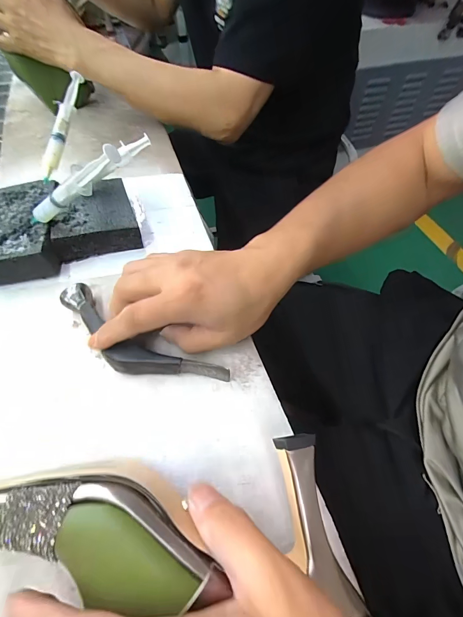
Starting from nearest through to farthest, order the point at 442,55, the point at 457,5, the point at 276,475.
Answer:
the point at 276,475, the point at 457,5, the point at 442,55

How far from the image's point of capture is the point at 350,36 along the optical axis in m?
0.592

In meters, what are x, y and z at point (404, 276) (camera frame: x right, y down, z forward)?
(0.268, -0.049, 0.489)

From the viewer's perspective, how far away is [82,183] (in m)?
0.279

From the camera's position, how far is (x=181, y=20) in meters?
1.937

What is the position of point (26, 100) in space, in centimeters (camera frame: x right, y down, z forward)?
(-36.5, -37.1, 56.3)

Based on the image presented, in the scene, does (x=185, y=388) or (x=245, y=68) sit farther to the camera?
(x=245, y=68)

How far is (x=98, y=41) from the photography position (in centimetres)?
44.4

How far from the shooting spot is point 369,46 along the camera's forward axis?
1097mm

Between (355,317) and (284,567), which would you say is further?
(355,317)

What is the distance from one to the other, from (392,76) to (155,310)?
1.440 metres

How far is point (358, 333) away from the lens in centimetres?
49.8

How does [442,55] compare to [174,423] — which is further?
[442,55]

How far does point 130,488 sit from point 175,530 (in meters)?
0.030

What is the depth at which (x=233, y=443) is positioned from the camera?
246 millimetres

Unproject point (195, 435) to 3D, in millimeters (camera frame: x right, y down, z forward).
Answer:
(-28, 101, 250)

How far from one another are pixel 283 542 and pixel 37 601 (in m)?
0.138

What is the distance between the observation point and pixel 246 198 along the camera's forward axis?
0.730m

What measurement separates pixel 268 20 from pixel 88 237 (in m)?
0.377

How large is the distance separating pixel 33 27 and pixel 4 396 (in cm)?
51.2

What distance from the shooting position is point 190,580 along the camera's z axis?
0.147m

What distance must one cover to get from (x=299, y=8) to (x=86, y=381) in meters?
0.532

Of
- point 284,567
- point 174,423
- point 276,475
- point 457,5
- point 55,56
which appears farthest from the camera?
point 457,5
